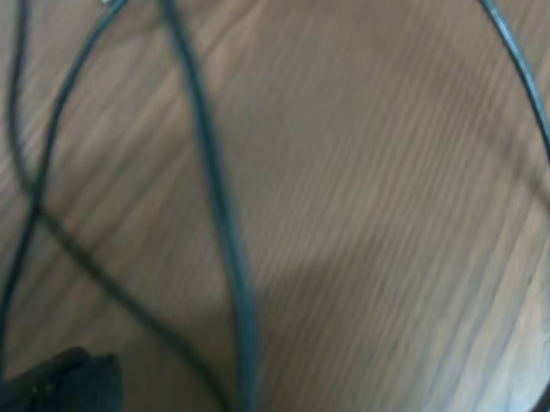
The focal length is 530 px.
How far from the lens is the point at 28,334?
0.871ft

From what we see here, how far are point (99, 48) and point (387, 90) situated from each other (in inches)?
6.38

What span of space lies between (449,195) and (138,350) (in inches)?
6.21

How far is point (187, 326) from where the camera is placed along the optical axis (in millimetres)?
249

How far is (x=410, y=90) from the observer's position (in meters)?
0.26

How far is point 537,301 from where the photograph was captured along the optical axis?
21.8 centimetres

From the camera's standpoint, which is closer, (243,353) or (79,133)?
(243,353)

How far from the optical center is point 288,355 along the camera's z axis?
0.772 feet

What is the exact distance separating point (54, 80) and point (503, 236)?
9.83 inches

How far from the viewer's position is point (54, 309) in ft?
0.87

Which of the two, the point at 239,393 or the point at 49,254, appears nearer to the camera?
the point at 239,393

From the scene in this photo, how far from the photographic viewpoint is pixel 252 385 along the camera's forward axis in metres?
0.23

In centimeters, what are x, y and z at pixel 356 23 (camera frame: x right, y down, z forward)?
(4.4, -9.8, 28.1)

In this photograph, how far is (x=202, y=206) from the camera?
0.875 ft

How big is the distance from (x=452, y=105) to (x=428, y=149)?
0.089ft

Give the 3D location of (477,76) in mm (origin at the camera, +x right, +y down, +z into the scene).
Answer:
(103, -66, 257)

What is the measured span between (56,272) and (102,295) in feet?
0.09

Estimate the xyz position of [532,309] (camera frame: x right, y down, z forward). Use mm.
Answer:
(112, 45, 217)

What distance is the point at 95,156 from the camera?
0.946 ft

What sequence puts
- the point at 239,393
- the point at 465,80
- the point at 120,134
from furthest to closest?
the point at 120,134
the point at 465,80
the point at 239,393

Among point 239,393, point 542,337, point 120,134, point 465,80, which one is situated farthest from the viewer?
point 120,134

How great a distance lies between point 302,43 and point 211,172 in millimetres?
85
